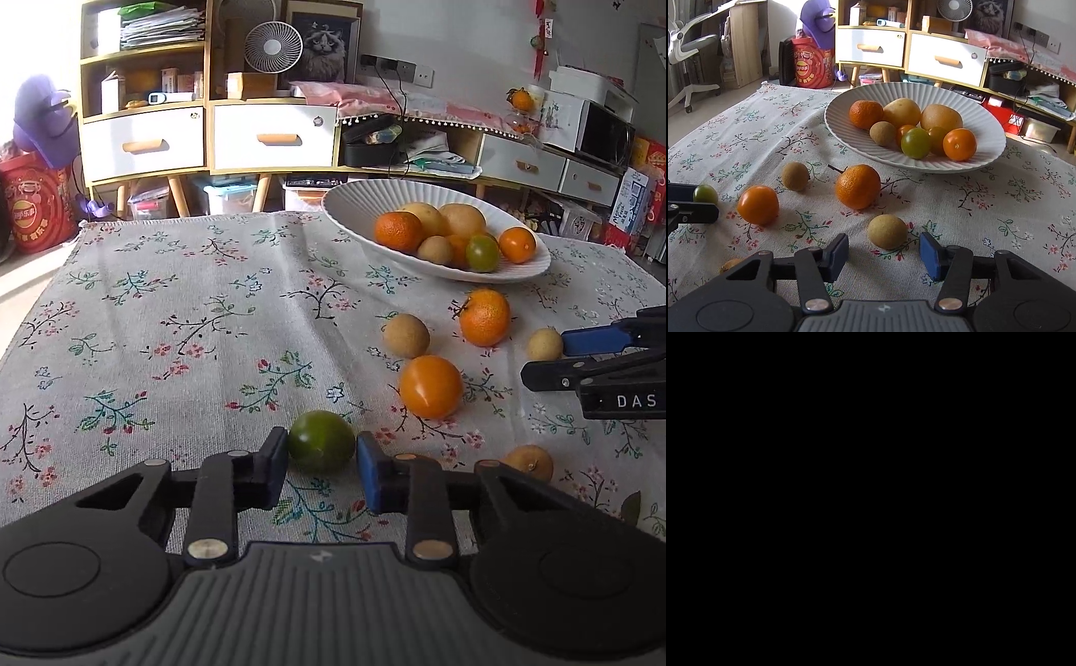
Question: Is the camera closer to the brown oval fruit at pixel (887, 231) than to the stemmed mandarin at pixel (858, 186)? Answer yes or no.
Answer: yes

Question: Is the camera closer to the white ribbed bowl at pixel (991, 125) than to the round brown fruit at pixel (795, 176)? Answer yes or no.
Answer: no

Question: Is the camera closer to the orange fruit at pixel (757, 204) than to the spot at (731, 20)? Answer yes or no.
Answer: yes

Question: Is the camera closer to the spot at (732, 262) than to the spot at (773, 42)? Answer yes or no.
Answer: yes

